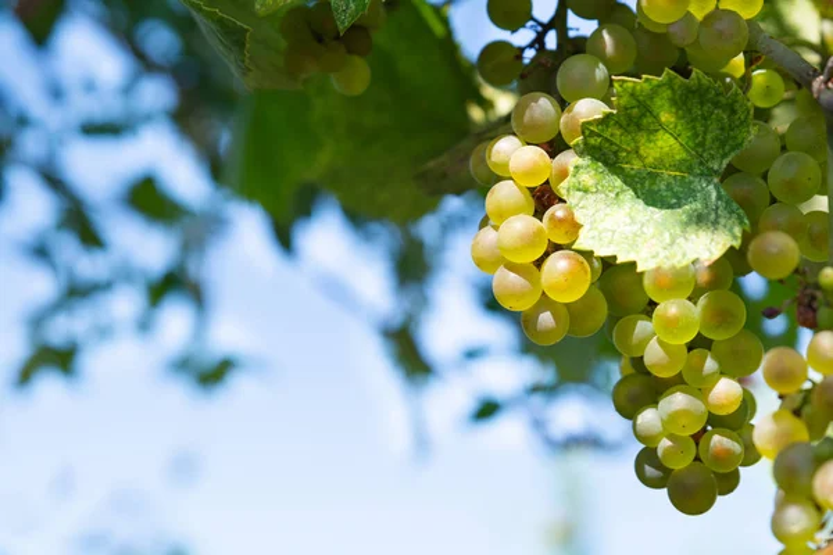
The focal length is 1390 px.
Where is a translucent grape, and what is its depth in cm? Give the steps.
Position in the image: (778, 432)
Edge pixels: (754, 443), (803, 422)
Size in pixels = sqrt((803 - 754)^2 + (443 - 422)^2) = 53 px
Physical size: about 1.5 cm
Depth = focal length * physical size / size in pixels = 1390 * 1.5 / 53 = 39.3 cm
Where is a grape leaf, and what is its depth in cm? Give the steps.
Position in the image: (661, 172)
Edge pixels: (619, 261), (705, 77)
Size in pixels = sqrt((705 - 619)^2 + (261 - 77)^2) = 203 px
Physical size: about 6.4 cm
Depth = focal length * physical size / size in pixels = 1390 * 6.4 / 203 = 43.8 cm
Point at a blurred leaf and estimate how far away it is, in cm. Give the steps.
Position in the image: (154, 203)
Edge pixels: (131, 188), (181, 218)
Size in pixels = sqrt((181 - 131)^2 + (218 - 188)^2) = 58 px
Physical size: about 6.5 cm
Depth = focal length * physical size / size in pixels = 1390 * 6.5 / 58 = 155.8 cm
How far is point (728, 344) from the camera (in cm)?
45.4
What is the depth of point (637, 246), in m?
0.425
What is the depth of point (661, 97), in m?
0.440
